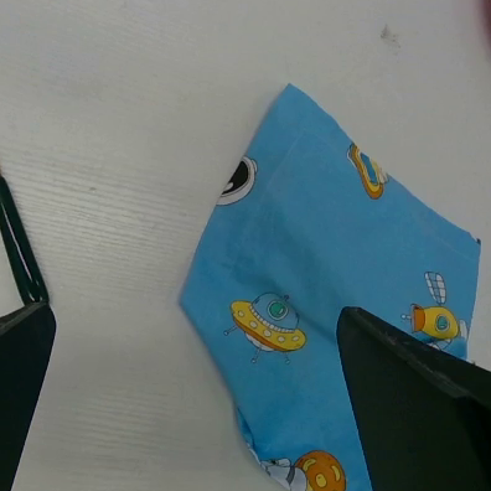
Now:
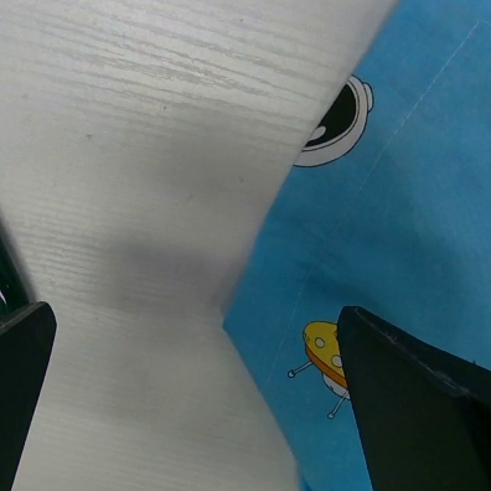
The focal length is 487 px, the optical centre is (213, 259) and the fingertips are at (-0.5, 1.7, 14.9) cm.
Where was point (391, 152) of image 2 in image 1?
[270, 193]
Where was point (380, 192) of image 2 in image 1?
[266, 217]
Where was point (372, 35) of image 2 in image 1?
[252, 135]
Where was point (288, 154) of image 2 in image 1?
[211, 200]
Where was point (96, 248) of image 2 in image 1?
[93, 259]
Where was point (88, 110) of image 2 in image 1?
[92, 174]
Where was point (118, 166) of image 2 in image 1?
[108, 208]
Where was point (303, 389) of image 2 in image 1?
[234, 343]
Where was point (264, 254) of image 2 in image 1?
[202, 259]
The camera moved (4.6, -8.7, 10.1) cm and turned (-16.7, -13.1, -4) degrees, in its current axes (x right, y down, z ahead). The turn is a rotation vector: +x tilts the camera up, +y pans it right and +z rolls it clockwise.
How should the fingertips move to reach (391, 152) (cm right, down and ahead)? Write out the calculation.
Match in image 1: (270, 193)
Lens distortion: small
With the camera's turn undone = (270, 193) rotated by (16.7, 13.1, 4) degrees = (410, 38)
Parallax in y = 38 − 152 = -114 px
Pixels from centre = 38 − 259 = -221 px
Depth = (focal length × move down − pixels from centre × move ahead) / parallax = (487 × (-8.7) − (-221) × 10.1) / (-114) = (-4236.9 − (-2232.1)) / (-114) = -2004.8 / (-114) = 17.6 cm
Right of the camera = (x − centre x) × depth / focal length = (391 − 213) × 17.6 / 487 = 6.4 cm
Down from the camera = (y − centre y) × depth / focal length = (152 − 259) × 17.6 / 487 = -3.9 cm
From the fingertips = (right, down, depth) − fingertips = (6.4, -3.9, 17.6) − (-0.5, 1.7, 14.9) = (6.9, -5.6, 2.7) cm
Would closing now pinch that exact spot? no
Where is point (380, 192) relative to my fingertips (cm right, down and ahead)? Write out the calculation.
Match in image 1: (266, 217)
Lens distortion: small
With the camera's turn undone = (266, 217) rotated by (16.7, 13.1, 4) degrees = (402, 67)
Parallax in y = 67 − 192 = -125 px
Pixels from centre = 67 − 259 = -192 px
Depth = (focal length × move down − pixels from centre × move ahead) / parallax = (487 × (-8.7) − (-192) × 10.1) / (-125) = (-4236.9 − (-1939.2)) / (-125) = -2297.7 / (-125) = 18.4 cm
Right of the camera = (x − centre x) × depth / focal length = (380 − 213) × 18.4 / 487 = 6.3 cm
Down from the camera = (y − centre y) × depth / focal length = (192 − 259) × 18.4 / 487 = -2.5 cm
From the fingertips = (right, down, depth) − fingertips = (6.3, -2.5, 18.4) − (-0.5, 1.7, 14.9) = (6.8, -4.2, 3.5) cm
Would closing now pinch that exact spot? no
